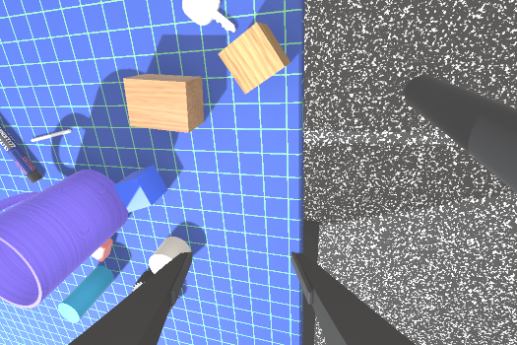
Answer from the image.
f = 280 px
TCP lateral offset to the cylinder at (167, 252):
left: 0.076 meters
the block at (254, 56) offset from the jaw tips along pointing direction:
0.036 meters
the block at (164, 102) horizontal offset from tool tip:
left: 0.060 meters
